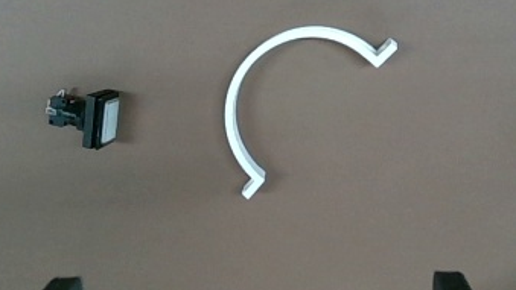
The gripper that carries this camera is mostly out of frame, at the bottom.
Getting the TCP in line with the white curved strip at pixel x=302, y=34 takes 1 cm right and 6 cm up.
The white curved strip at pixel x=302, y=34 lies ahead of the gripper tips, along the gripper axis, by 37 cm.
